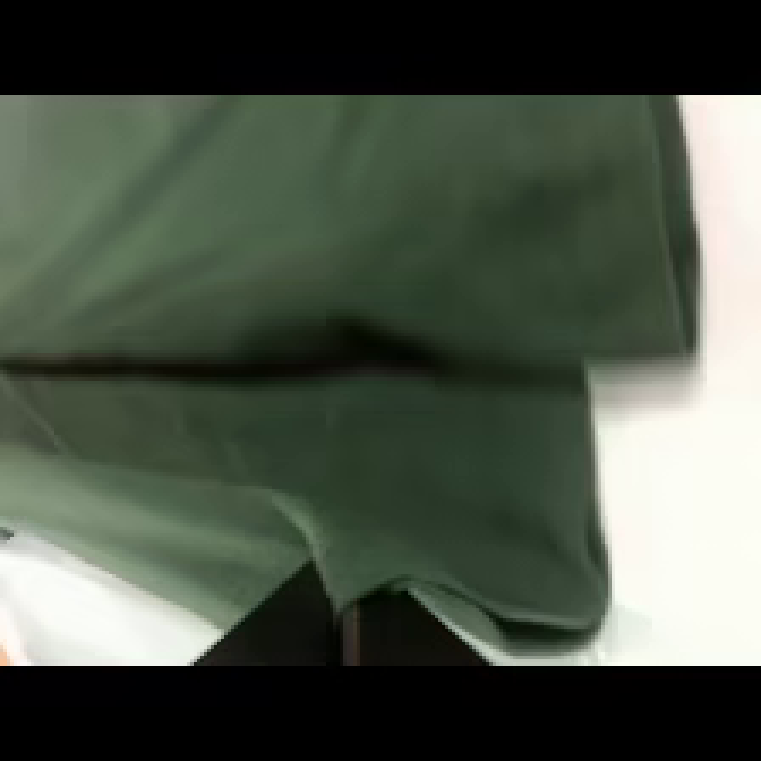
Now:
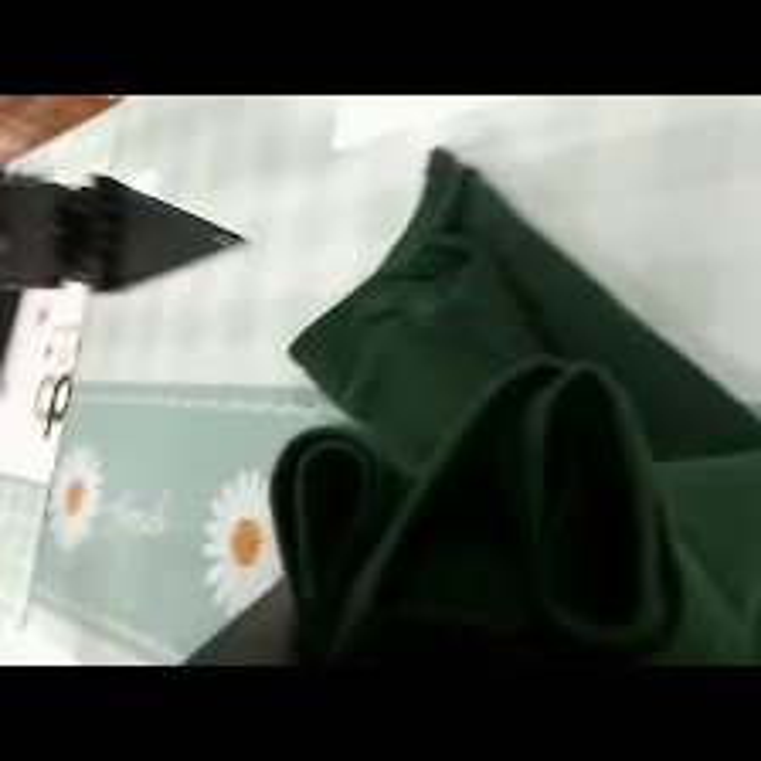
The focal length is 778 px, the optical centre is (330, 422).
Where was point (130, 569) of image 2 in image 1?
out of view
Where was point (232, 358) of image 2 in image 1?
out of view
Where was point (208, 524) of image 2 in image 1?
out of view
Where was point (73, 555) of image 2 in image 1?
out of view
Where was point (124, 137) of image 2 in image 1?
out of view
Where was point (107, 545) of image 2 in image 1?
out of view
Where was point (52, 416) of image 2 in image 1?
out of view
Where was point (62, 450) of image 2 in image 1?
out of view
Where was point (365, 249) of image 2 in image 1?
out of view
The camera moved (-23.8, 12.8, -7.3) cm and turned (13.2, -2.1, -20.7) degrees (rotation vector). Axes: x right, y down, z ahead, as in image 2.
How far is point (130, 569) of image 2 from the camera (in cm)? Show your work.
In image 1: out of view, so can't triangulate
Depth ~ 75.2 cm
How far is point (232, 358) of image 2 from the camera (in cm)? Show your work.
In image 1: out of view, so can't triangulate
Depth ~ 69.3 cm
